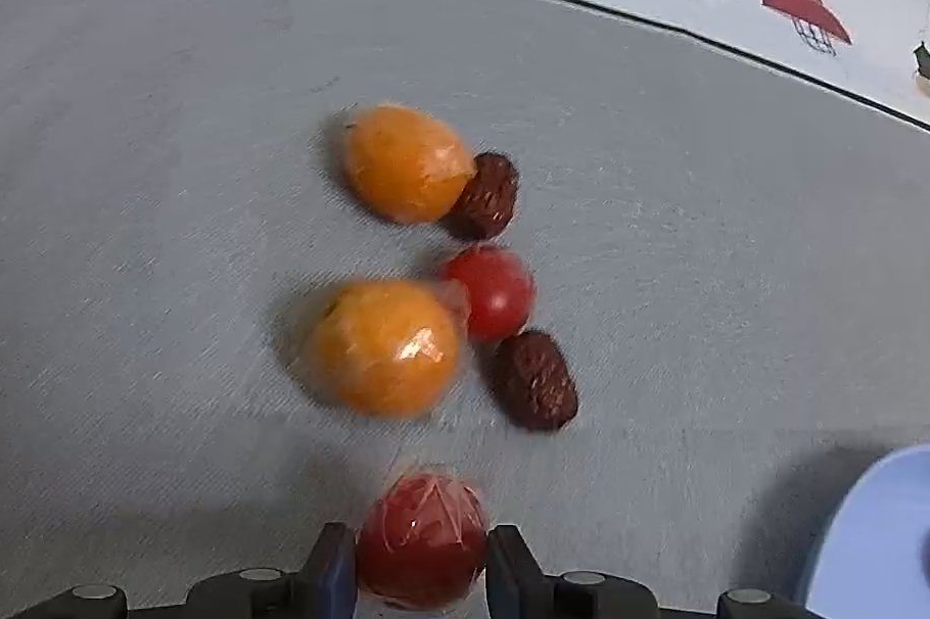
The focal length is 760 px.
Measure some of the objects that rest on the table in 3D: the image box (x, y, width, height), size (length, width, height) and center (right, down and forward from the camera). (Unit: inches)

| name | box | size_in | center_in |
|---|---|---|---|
| orange tangerine | [305, 280, 155, 138] | [1.5, 1.2, 1.2] | [-1.0, 0.5, 8.1] |
| orange tangerine | [344, 103, 131, 121] | [1.6, 1.1, 1.1] | [-0.8, -1.7, 9.4] |

